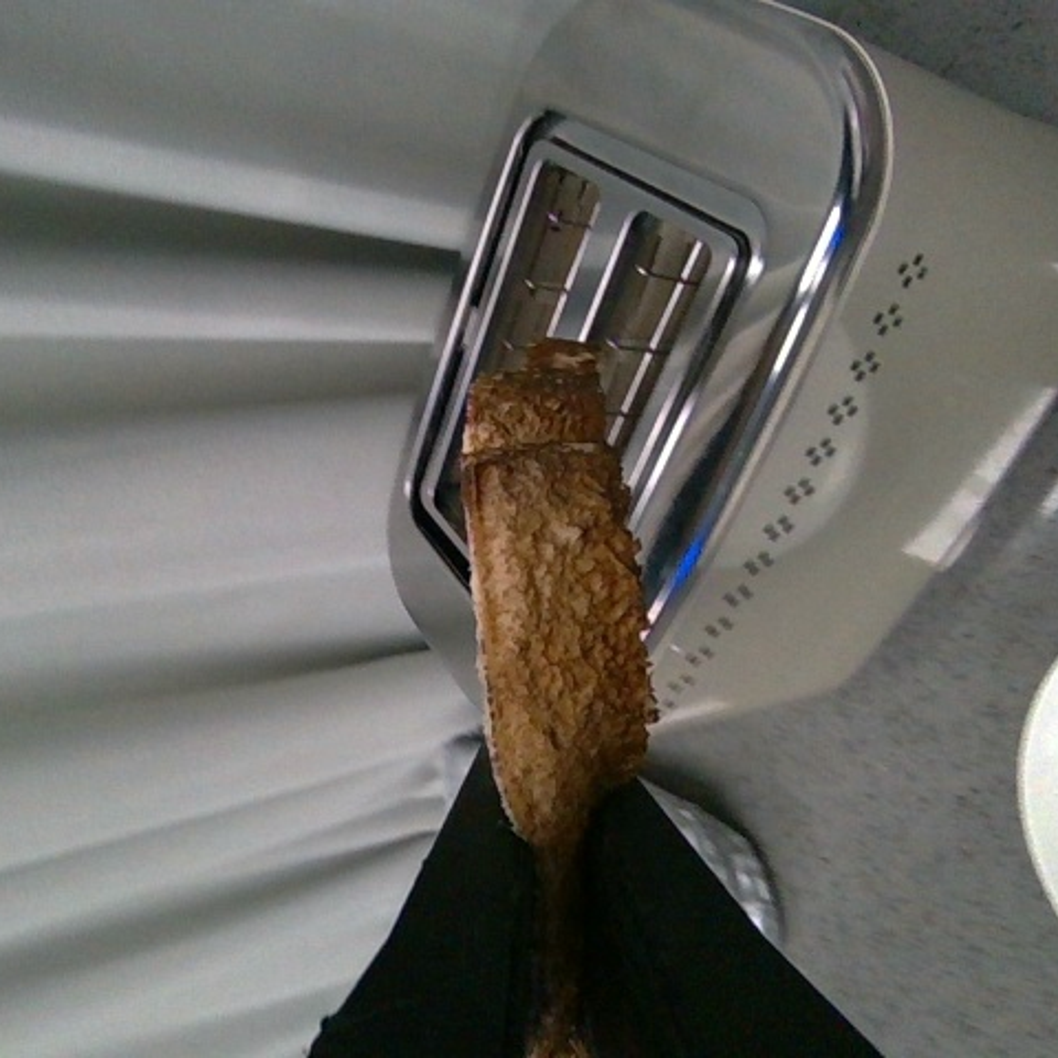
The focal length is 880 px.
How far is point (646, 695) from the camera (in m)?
0.08
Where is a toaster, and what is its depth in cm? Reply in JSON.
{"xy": [836, 274], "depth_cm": 21.3}
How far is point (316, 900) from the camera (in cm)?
60.9
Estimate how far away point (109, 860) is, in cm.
48.8
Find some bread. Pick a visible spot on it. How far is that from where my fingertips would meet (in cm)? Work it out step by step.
Where the fingertips would meet: at (512, 737), depth ≈ 10.0 cm
Bread: at (558, 596), depth ≈ 8.0 cm
Ahead = object depth − fingertip depth = 8.0 − 10.0 = -2.0 cm
Right of the fingertips ≈ 0.3 cm
Down from the fingertips ≈ -1.7 cm
Distance = √(ahead² + right² + down²) = √((-2.0)² + 0.3² + (-1.7)²) = 2.6 cm
